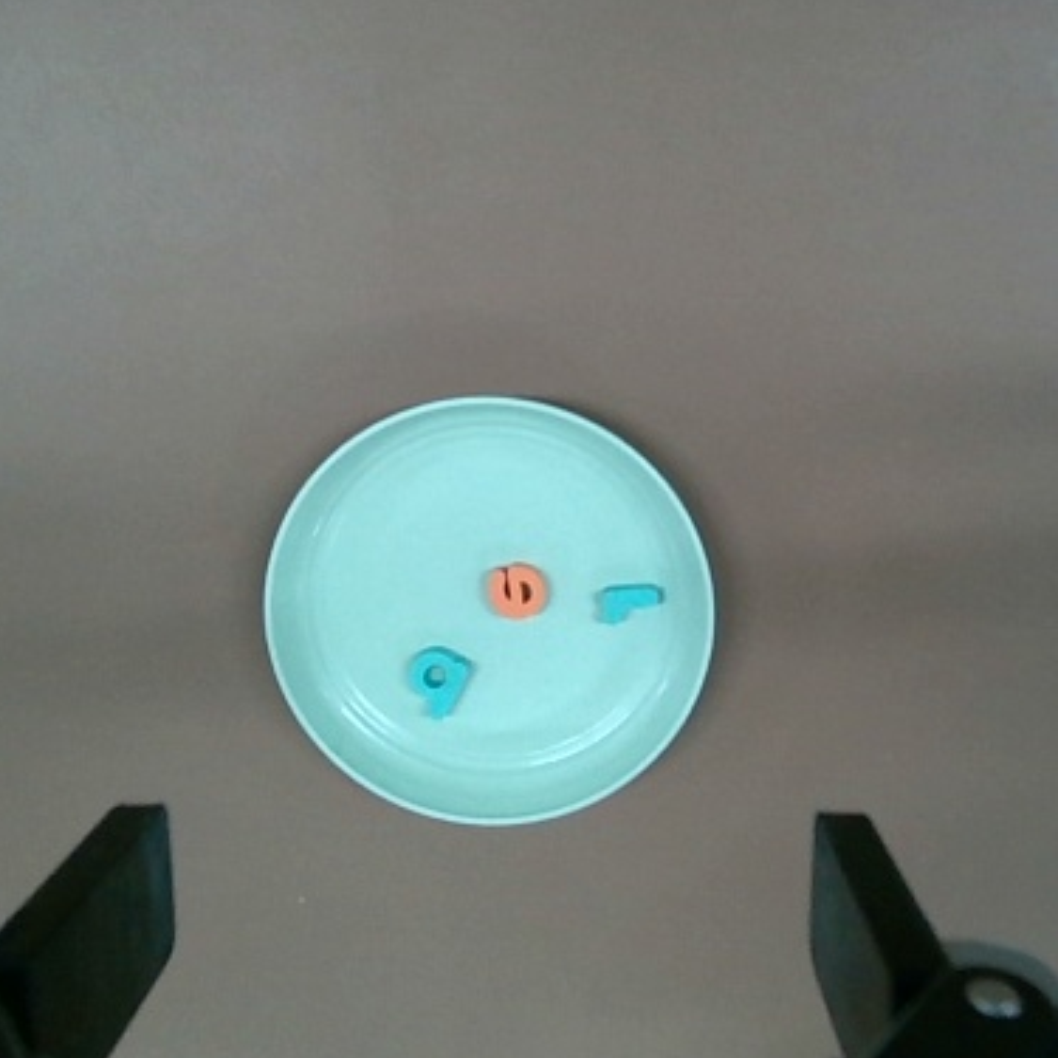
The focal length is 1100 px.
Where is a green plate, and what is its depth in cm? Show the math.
Pixel: (475, 715)
Opposite edges: (266, 610), (715, 610)
Size in pixels = 715 - 266 = 449 px
Real size ≈ 19.8 cm
Depth = focal length * real size / size in pixels = 1100 * 19.8 / 449 = 48.5 cm
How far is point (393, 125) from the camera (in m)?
0.465
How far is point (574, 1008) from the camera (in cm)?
54.7
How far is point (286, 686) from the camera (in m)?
0.486
